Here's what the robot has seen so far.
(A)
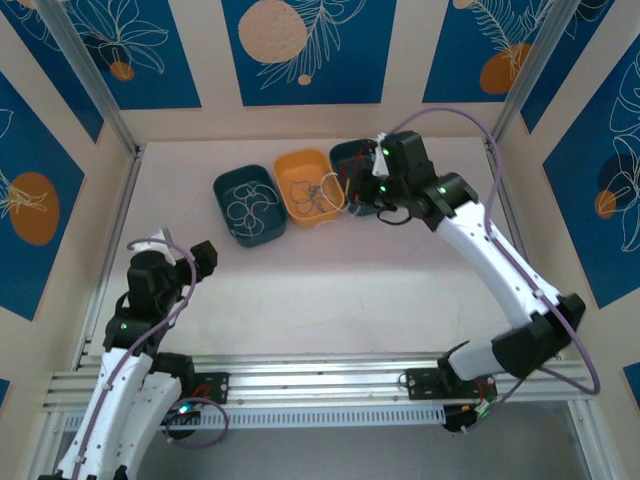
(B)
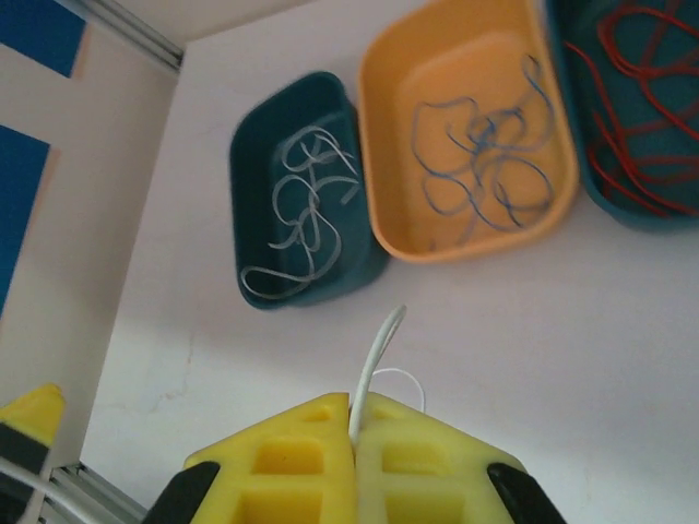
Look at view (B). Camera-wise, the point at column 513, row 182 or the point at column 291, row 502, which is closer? point at column 291, row 502
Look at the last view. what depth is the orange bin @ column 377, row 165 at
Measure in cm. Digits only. 40.0
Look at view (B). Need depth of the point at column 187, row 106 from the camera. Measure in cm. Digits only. 69.6
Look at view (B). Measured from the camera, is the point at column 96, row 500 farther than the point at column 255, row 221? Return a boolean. true
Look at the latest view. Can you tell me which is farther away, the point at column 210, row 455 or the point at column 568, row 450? point at column 568, row 450
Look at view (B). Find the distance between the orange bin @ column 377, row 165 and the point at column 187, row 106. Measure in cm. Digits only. 44.5
